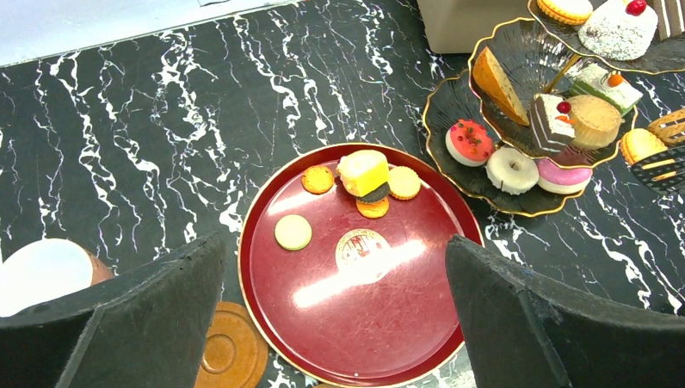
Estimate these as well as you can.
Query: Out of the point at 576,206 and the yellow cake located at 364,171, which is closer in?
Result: The yellow cake located at 364,171, by the look of it.
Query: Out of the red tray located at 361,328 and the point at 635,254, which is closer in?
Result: The red tray located at 361,328, by the look of it.
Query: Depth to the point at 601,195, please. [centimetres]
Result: I'd say 54.9 centimetres.
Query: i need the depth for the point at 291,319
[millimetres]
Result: 429 millimetres or so.
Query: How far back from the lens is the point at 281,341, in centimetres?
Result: 41.7 centimetres from the camera.
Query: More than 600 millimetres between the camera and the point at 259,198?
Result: no
